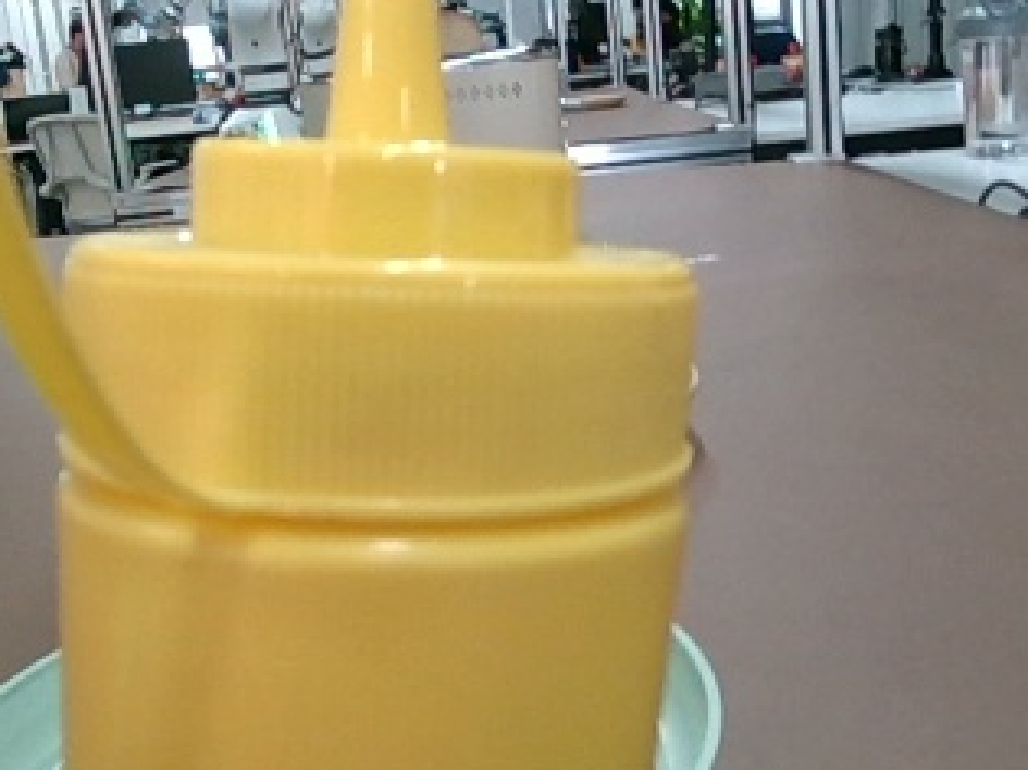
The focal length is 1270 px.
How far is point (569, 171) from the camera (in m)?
0.099
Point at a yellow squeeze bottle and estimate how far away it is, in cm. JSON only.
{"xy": [363, 673], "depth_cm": 9.0}
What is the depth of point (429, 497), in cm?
8.8
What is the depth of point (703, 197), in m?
1.400
